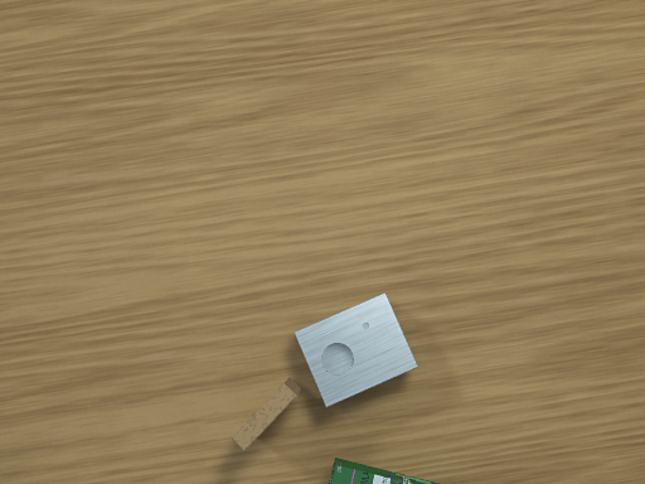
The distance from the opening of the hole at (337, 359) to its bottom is 0.3 inches.
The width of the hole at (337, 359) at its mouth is 0.8 inches.
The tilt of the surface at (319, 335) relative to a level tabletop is 0°.
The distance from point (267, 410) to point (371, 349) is 3.0 inches.
